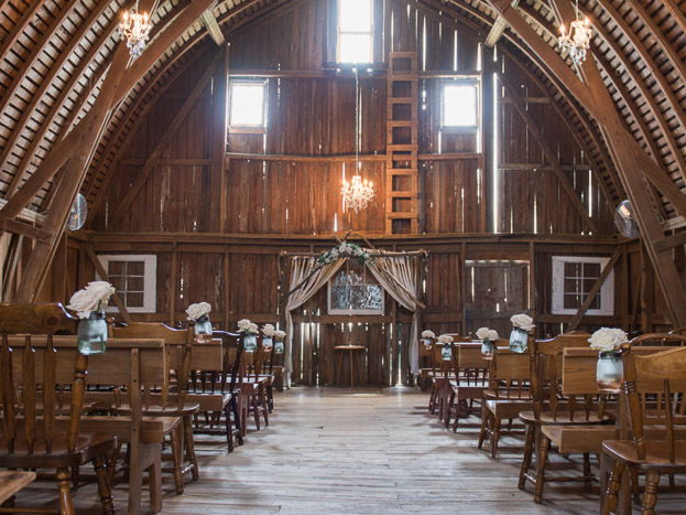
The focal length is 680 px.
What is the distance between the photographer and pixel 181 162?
44.0ft

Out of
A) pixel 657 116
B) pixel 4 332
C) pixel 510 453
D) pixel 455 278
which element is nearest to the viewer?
pixel 4 332

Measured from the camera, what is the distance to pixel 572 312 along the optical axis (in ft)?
42.4

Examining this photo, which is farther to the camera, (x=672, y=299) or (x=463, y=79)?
(x=463, y=79)

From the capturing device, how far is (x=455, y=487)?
190 inches

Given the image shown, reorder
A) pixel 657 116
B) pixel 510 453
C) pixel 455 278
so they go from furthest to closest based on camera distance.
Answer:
pixel 455 278
pixel 657 116
pixel 510 453

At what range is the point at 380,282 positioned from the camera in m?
12.9

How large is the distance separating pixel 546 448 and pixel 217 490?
7.42 ft

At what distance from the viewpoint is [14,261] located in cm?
1021

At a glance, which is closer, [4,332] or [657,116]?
[4,332]

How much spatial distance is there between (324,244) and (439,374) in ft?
15.7

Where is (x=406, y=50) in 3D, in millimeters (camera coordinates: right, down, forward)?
(1303, -4221, 13754)

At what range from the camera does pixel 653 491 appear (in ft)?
10.0

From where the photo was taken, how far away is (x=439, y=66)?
1371cm

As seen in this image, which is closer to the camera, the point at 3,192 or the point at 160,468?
the point at 160,468

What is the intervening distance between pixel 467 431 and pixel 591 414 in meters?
2.51

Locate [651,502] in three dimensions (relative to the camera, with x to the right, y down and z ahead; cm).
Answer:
(140, 111, 304)

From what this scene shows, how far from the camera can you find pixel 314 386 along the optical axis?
12.7 m

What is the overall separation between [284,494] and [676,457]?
252cm

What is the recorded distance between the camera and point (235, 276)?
13.2 m

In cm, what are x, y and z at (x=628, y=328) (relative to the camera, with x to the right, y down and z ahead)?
(530, 131, 1249)

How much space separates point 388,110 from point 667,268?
6658 millimetres

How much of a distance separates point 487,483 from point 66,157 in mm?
7076
